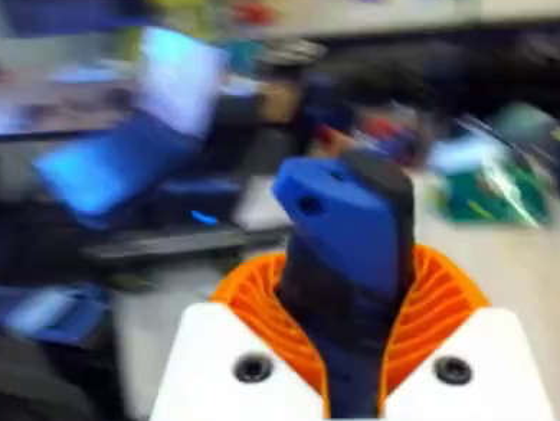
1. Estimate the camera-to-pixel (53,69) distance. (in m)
2.157
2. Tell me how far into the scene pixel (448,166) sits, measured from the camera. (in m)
0.922
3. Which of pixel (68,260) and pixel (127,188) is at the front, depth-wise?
pixel (127,188)
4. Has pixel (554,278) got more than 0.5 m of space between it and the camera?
yes
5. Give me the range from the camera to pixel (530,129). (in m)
1.037
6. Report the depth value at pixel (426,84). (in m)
2.781
